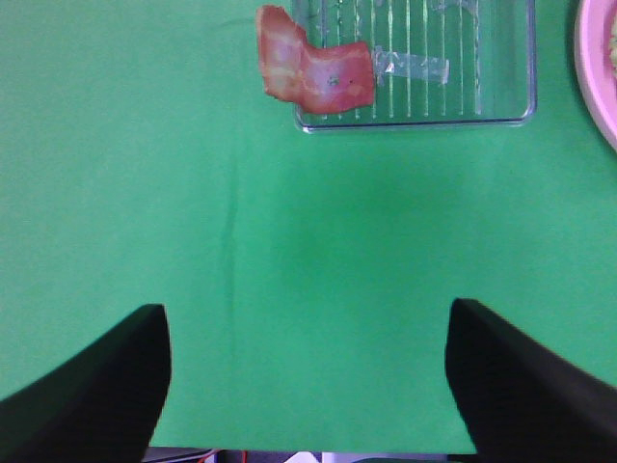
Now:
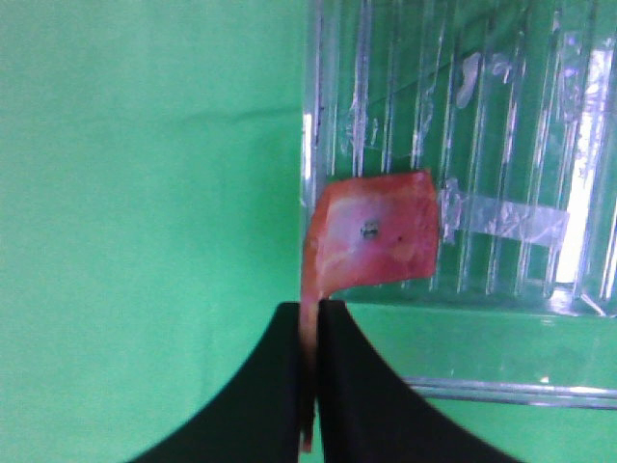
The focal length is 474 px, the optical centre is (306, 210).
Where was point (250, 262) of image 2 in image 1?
[262, 112]
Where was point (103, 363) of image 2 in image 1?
[169, 190]
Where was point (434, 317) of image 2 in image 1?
[378, 137]
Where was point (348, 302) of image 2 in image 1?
[324, 132]
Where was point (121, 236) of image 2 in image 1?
[183, 102]
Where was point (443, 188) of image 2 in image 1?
[374, 51]
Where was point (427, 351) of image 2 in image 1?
[377, 160]
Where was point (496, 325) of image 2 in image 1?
[417, 138]
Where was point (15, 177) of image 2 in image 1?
[121, 70]
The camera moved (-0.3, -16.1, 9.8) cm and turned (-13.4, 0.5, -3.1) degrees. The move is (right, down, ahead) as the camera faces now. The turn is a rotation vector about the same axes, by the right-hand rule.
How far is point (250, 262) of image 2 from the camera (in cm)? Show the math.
In image 1: (262, 112)
Lens distortion: small
Without the rotation = (262, 112) rotated by (13.4, -0.5, 3.1) degrees = (263, -15)
Parallax in y = -15 - 262 = -277 px
Pixels from centre = -15 - 210 = -225 px
Depth = (focal length * move down - pixels from centre * move ahead) / parallax = (474 * (-16.1) - (-225) * 9.8) / (-277) = (-7631.4 - (-2205)) / (-277) = -5426.4 / (-277) = 19.6 cm
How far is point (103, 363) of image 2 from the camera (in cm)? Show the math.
In image 1: (169, 190)
Lens distortion: small
Without the rotation = (169, 190) rotated by (13.4, -0.5, 3.1) degrees = (163, 68)
Parallax in y = 68 - 363 = -295 px
Pixels from centre = 68 - 210 = -142 px
Depth = (focal length * move down - pixels from centre * move ahead) / parallax = (474 * (-16.1) - (-142) * 9.8) / (-295) = (-7631.4 - (-1391.6)) / (-295) = -6239.8 / (-295) = 21.2 cm
